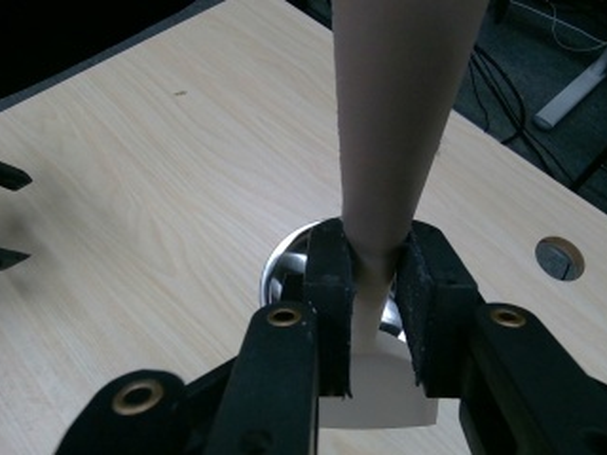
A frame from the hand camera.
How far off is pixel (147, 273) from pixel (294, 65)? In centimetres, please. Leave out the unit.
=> 31.2
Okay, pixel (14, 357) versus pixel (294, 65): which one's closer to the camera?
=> pixel (14, 357)
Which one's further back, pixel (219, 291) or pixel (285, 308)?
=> pixel (219, 291)
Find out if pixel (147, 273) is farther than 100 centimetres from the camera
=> no
